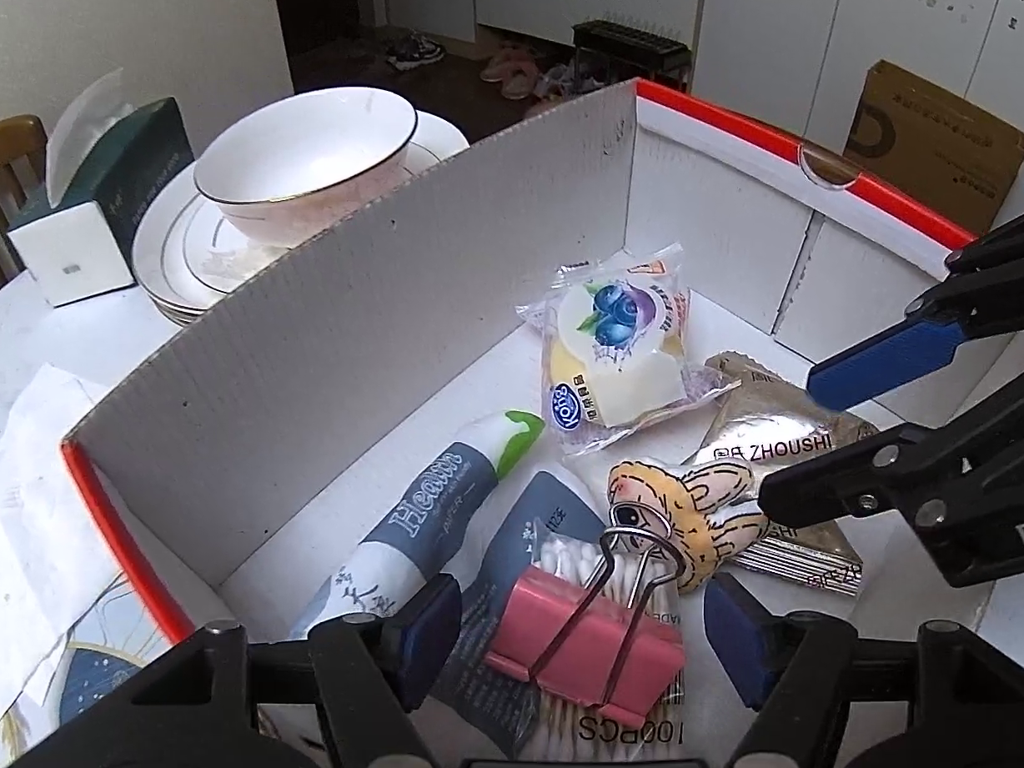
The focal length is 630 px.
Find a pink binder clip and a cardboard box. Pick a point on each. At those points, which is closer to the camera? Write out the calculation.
Pink binder clip: pixel (592, 651), depth: about 16.5 cm
Cardboard box: pixel (916, 135), depth: about 127.0 cm
Depths: 16.5 < 127.0
Answer: pink binder clip
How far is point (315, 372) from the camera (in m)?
0.210
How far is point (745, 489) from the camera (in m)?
0.204
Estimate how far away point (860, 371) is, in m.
0.184
